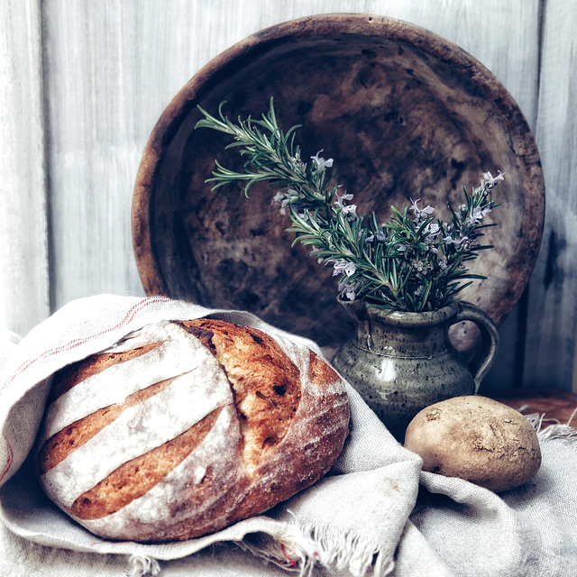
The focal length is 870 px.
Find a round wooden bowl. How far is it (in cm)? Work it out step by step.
Location: (374, 151)
Opposite edges: (132, 213), (526, 123)
Span in pixels = √((526 - 132)² + (213 - 123)²) = 404 px
Real span ≈ 37.3 cm
Distance = focal length × real span / span in pixels = 870 × 37.3 / 404 = 80.3 cm
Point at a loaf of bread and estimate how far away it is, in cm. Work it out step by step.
Location: (187, 430)
Opposite edges: (36, 462), (344, 398)
Span in pixels = √((344 - 36)² + (462 - 398)²) = 315 px
Real span ≈ 21.5 cm
Distance = focal length × real span / span in pixels = 870 × 21.5 / 315 = 59.4 cm
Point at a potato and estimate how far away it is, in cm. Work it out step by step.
Location: (475, 443)
Opposite edges: (408, 426), (540, 457)
Span in pixels = √((540 - 408)² + (457 - 426)²) = 136 px
Real span ≈ 9.7 cm
Distance = focal length × real span / span in pixels = 870 × 9.7 / 136 = 62.1 cm
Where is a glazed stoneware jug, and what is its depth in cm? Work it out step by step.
Location: (412, 360)
Opposite edges: (336, 369), (497, 345)
Span in pixels = √((497 - 336)² + (369 - 345)²) = 163 px
Real span ≈ 12.8 cm
Distance = focal length × real span / span in pixels = 870 × 12.8 / 163 = 68.3 cm
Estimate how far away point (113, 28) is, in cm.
81.7
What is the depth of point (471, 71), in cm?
72.3
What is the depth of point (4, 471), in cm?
59.5
